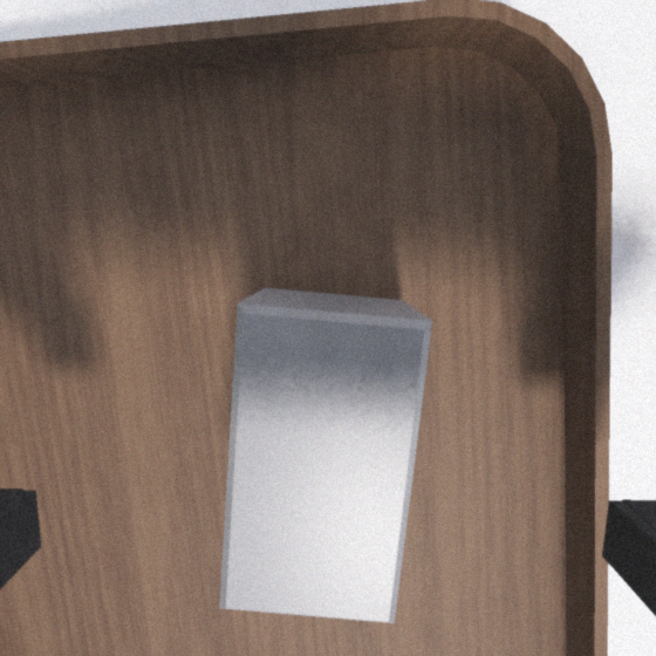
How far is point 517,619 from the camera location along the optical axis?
13.2 cm

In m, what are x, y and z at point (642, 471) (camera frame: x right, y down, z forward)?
(0.084, 0.038, 0.128)

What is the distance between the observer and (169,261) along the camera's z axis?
11.7 centimetres

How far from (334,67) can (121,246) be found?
66mm

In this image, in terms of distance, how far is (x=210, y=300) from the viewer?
0.390ft

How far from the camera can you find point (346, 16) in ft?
0.31

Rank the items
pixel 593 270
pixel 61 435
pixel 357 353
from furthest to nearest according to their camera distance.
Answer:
pixel 61 435 → pixel 593 270 → pixel 357 353

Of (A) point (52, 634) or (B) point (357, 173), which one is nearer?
(B) point (357, 173)

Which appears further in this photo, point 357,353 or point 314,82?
point 314,82

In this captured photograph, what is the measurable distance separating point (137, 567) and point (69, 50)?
0.411ft

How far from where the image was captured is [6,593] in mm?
132

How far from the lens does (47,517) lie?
12.8 centimetres

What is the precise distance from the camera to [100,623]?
134mm

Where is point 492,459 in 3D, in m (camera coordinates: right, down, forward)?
(0.043, 0.034, 0.125)

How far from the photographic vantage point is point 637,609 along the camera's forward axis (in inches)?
5.31

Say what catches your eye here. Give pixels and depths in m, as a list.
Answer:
- tray (315,196): 0.115 m
- block (321,452): 0.086 m

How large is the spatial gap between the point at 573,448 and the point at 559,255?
0.05 m

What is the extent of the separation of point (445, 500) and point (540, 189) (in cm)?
8.2
